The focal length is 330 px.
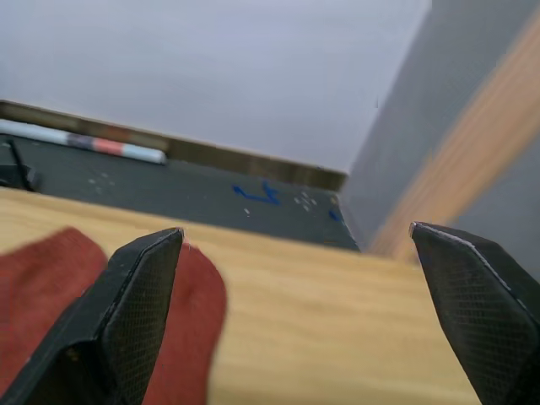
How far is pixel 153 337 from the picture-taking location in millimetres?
78

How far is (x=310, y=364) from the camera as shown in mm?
207

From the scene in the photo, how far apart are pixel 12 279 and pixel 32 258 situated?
0.056 ft

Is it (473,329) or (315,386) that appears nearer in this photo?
(473,329)

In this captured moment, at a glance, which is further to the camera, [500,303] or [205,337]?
[205,337]

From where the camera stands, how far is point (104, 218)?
25.7 centimetres

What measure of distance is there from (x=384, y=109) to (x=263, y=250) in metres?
0.836

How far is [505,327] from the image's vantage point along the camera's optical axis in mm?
64

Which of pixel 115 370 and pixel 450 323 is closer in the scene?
pixel 115 370

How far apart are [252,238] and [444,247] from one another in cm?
18.8

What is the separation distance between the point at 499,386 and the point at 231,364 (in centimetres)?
16.7

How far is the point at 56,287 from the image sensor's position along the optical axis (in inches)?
8.58

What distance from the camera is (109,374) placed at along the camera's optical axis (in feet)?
0.195

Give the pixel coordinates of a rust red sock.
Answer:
[81, 287]

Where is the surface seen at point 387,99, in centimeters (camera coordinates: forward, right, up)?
(94.6, 33.9, 28.9)

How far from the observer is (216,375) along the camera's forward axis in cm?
19.9

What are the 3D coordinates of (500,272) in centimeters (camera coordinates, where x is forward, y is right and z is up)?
(6.8, 4.8, -1.5)

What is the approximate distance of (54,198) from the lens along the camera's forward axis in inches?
10.34
